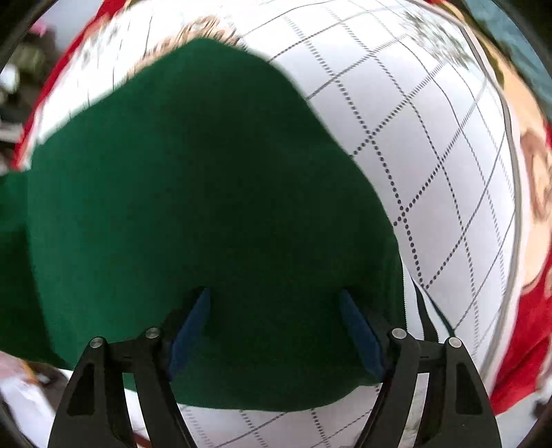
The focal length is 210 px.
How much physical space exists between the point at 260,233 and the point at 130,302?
0.077 meters

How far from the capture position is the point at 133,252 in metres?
0.085

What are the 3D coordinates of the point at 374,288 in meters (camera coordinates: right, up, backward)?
(0.045, -0.027, -0.089)

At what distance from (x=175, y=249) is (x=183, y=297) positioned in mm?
22

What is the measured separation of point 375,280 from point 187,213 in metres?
0.090

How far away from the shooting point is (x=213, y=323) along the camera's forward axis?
86mm

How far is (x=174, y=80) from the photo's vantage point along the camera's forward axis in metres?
0.089

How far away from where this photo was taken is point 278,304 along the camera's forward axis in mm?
87

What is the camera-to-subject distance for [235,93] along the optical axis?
0.299 feet

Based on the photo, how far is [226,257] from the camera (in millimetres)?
87

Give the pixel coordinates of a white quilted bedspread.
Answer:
[431, 144]

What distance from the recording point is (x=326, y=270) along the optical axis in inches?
3.50

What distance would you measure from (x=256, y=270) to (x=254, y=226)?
18mm

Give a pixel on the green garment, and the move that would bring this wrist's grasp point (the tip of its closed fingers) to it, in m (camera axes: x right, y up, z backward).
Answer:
[192,206], offset (-0.038, 0.046, 0.042)

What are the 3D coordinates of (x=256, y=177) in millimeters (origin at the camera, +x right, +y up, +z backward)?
(-9, 22, -89)

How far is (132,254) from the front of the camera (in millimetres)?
85
